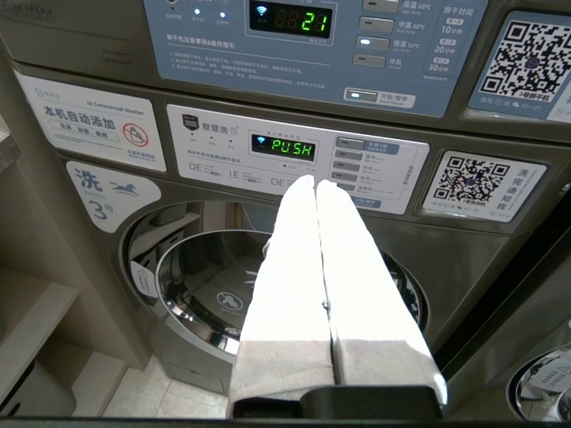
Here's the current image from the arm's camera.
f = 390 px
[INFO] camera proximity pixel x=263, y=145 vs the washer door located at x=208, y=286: Pixel x=263, y=145
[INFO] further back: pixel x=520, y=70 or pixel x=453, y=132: Pixel x=453, y=132
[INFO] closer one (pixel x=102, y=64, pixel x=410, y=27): Pixel x=410, y=27
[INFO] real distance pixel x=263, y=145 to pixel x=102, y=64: 18.3 cm
